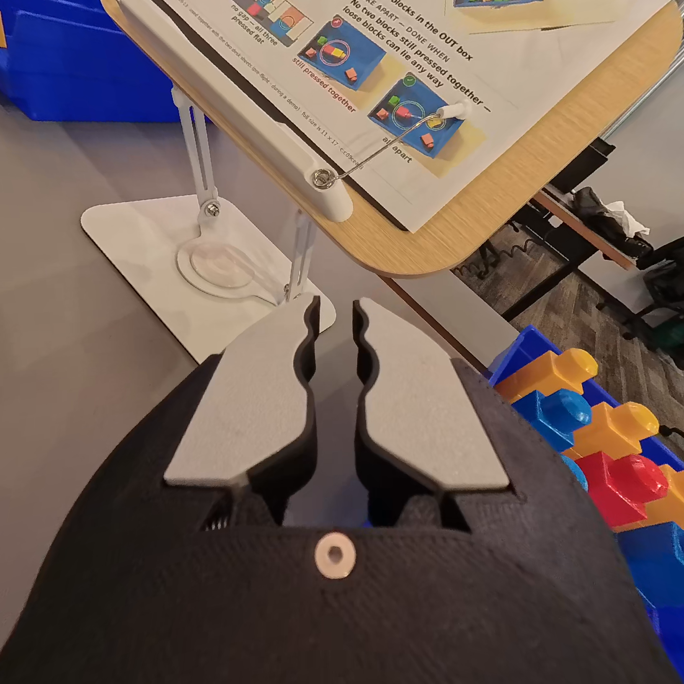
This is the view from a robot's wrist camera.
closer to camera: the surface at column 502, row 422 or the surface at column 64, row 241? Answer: the surface at column 502, row 422
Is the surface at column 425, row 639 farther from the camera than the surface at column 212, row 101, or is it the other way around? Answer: the surface at column 212, row 101
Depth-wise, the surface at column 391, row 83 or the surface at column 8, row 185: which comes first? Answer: the surface at column 391, row 83
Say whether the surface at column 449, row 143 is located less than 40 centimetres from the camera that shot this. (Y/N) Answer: Y
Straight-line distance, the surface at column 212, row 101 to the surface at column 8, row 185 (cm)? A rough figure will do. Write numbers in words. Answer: twenty-three centimetres
